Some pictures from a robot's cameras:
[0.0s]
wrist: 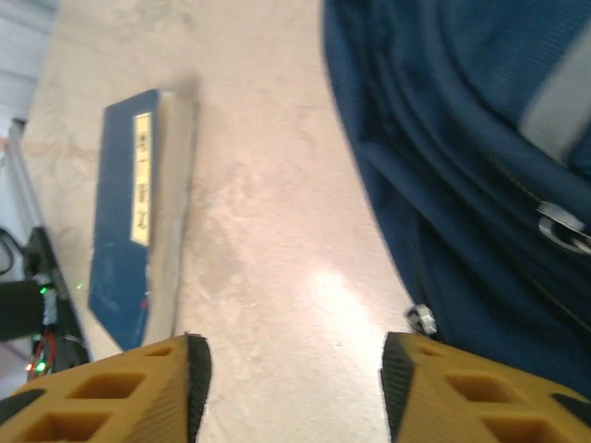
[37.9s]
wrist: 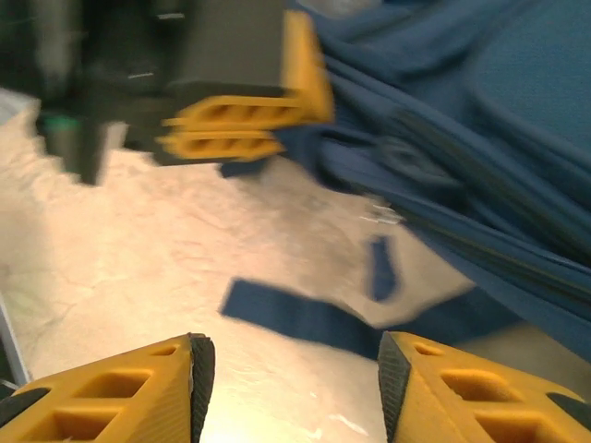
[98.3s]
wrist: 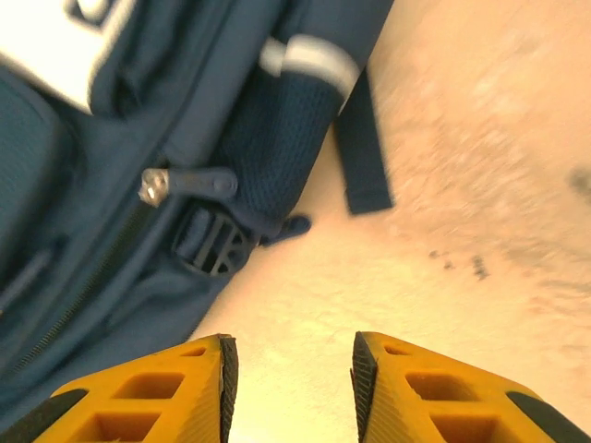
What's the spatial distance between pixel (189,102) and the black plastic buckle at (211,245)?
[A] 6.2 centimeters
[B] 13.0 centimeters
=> A
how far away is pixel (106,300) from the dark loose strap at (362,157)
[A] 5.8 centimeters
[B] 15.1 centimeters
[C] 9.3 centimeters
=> B
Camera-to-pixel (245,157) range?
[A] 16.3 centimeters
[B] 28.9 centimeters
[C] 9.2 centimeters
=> A
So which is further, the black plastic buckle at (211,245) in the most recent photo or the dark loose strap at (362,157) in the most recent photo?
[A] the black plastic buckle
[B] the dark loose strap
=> B
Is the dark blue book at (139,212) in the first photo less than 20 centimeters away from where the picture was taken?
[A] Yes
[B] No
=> B
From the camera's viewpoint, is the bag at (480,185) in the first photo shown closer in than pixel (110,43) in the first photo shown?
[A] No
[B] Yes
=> B
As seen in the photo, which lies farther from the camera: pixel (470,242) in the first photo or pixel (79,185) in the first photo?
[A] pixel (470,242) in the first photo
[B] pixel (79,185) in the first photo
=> B
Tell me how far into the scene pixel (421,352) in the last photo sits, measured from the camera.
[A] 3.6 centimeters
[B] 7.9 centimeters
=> B
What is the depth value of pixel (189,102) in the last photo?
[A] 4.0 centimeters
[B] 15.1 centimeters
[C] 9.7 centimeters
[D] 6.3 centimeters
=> B
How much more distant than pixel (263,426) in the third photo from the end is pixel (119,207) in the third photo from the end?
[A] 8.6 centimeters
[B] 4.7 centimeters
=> A
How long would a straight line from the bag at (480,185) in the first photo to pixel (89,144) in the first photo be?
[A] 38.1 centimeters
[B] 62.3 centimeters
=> A
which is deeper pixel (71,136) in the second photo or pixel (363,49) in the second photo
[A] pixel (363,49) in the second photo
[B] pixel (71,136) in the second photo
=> A
